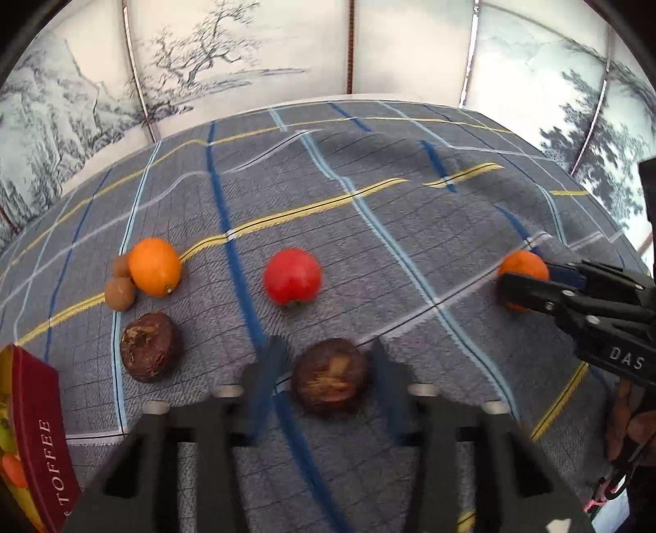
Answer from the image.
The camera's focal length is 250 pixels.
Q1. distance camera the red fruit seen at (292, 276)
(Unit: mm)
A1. 132mm

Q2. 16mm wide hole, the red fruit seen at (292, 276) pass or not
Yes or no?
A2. No

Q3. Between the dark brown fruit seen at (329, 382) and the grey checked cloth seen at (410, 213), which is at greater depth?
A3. The grey checked cloth

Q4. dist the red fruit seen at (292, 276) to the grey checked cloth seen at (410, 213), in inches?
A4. 4.6in

